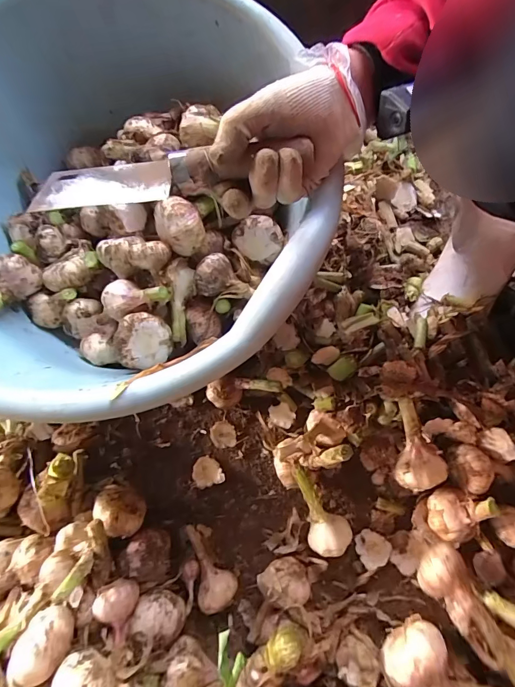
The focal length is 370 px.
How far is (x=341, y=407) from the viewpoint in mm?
467

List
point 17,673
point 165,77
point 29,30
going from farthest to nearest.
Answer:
point 165,77
point 29,30
point 17,673

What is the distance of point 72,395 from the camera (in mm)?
301

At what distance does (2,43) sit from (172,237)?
0.291 meters

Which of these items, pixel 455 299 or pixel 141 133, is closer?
pixel 141 133

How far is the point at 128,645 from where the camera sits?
379 millimetres

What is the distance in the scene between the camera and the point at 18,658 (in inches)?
13.57

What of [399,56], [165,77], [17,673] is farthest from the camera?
[165,77]

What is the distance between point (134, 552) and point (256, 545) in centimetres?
14.4

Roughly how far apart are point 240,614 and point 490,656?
26.4 cm

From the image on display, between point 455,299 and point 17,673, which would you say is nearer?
point 17,673

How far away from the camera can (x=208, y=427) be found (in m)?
0.513

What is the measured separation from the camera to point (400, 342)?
0.466 meters

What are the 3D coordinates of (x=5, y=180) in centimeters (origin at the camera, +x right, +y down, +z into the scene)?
(-33.6, -21.8, 50.4)

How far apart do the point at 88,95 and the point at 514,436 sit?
70.0cm

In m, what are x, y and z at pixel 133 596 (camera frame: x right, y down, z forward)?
(-0.121, 0.246, 0.381)

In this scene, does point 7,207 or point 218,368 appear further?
point 7,207

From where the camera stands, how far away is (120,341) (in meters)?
0.397

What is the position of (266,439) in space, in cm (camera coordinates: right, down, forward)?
(1.3, 12.7, 50.4)

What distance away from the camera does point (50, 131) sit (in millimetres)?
519

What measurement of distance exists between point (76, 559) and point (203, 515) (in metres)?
0.147

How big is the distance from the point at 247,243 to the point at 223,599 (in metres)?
0.397

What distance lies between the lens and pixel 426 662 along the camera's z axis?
33.5 centimetres
